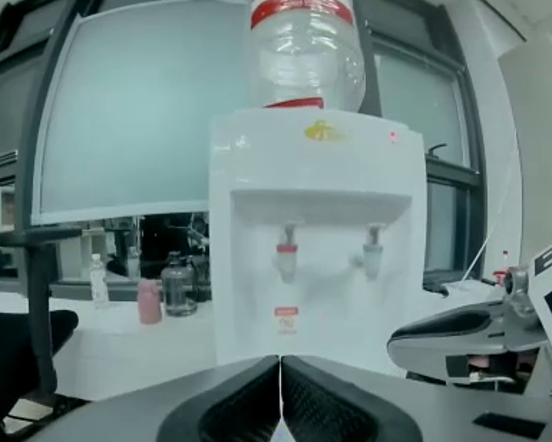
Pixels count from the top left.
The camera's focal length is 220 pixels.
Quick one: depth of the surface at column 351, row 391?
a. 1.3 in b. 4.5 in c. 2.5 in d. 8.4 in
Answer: c. 2.5 in
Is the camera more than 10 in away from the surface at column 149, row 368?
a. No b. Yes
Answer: b. Yes
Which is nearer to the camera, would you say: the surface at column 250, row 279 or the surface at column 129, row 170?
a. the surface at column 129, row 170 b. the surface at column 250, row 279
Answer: b. the surface at column 250, row 279
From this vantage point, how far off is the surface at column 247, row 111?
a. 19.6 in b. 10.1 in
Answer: b. 10.1 in
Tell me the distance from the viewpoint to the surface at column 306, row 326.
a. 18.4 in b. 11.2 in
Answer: b. 11.2 in
